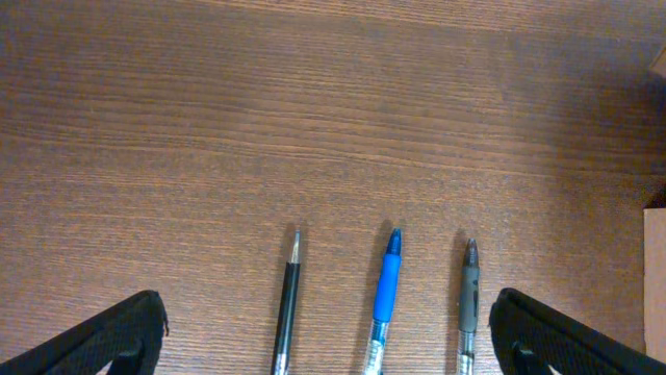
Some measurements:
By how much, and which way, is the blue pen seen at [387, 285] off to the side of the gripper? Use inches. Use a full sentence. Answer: The horizontal offset in the image from the tool tip to the blue pen seen at [387, 285] is 1.3in right.
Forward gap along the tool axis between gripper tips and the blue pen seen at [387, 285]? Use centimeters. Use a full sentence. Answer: Looking down the gripper's axis, the fingertips are behind the blue pen seen at [387, 285] by 9.0cm.
